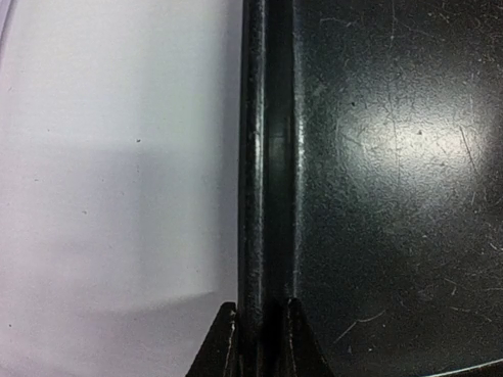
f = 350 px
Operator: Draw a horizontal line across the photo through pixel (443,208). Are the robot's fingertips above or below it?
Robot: below
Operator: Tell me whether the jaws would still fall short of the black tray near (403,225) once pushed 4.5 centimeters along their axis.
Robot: no
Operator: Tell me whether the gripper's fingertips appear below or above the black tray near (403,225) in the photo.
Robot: below
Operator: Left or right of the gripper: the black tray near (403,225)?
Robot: right
